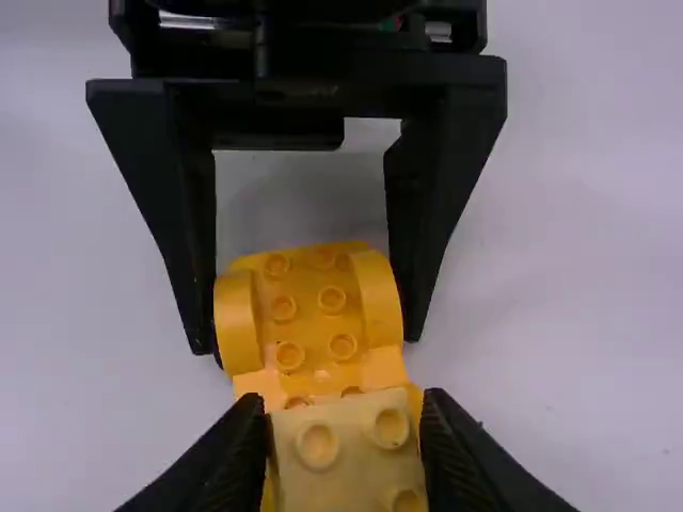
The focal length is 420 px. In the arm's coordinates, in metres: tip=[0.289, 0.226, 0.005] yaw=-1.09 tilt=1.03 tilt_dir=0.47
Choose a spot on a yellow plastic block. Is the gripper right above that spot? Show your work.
Yellow plastic block: pixel (345, 453)
Where the gripper would land: (345, 418)
Gap right in the image ≈ 0.000 m
Gap up in the image ≈ -0.008 m
Image right, in the arm's axes = (cos(yaw), sin(yaw)) = (cos(-1.09), sin(-1.09)) = (0.462, -0.887)
Image up, in the arm's axes = (-sin(yaw), cos(yaw)) = (0.887, 0.462)
Move = gap right × image right + gap up × image up = 0.000 × (0.462, -0.887) + (-0.008) × (0.887, 0.462) = (-0.007, -0.004) m
Target = tip + move = (0.289, 0.226) + (-0.007, -0.004) = (0.282, 0.222) m
Distance to move = √((-0.007)² + (-0.004)²) = 0.008 m
Lined up (within 0.02 m)? 0.008 < 0.02, so yes
